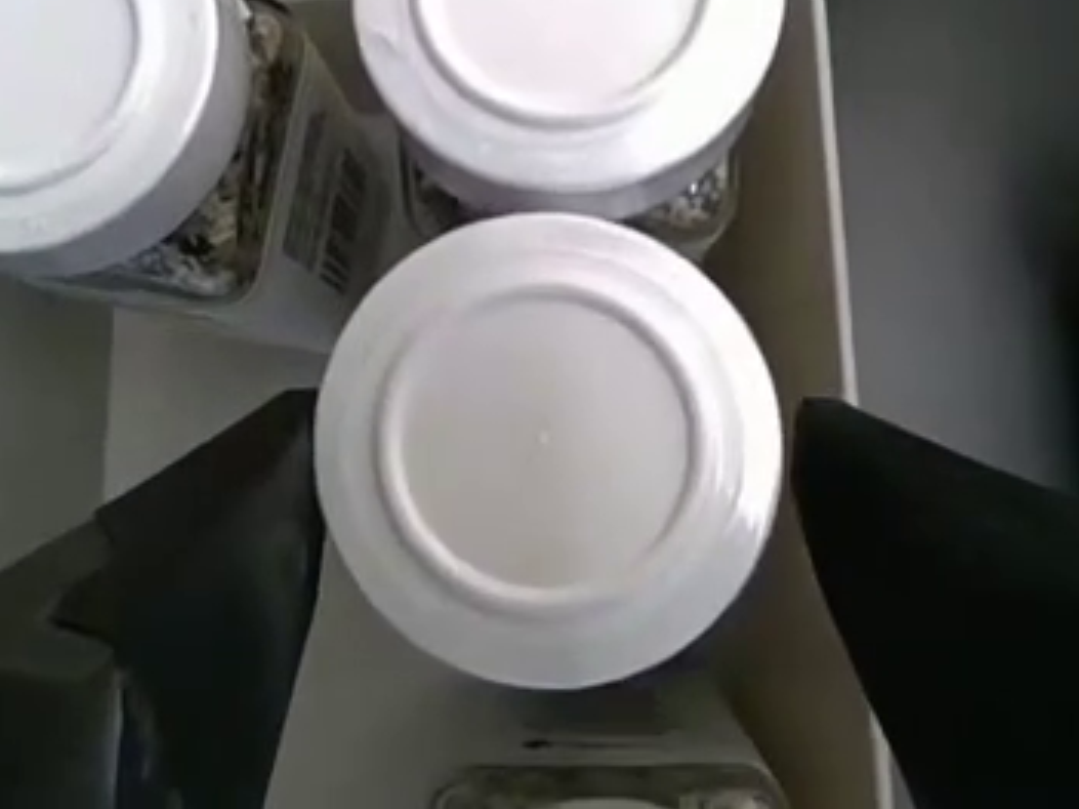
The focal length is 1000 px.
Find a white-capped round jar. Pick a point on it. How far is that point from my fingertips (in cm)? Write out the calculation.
Where the fingertips would meet: pixel (568, 439), depth ≈ 10.9 cm
White-capped round jar: pixel (551, 444), depth ≈ 10.0 cm
Ahead = object depth - fingertip depth = 10.0 - 10.9 = -0.9 cm
Right of the fingertips ≈ -0.3 cm
Down from the fingertips ≈ -0.1 cm
Straight-line distance = sqrt(ahead^2 + right^2 + down^2) = sqrt((-0.9)^2 + (-0.3)^2 + (-0.1)^2) = 1.0 cm
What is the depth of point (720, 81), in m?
0.099
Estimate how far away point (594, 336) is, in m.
0.102
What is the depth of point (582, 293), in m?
0.101
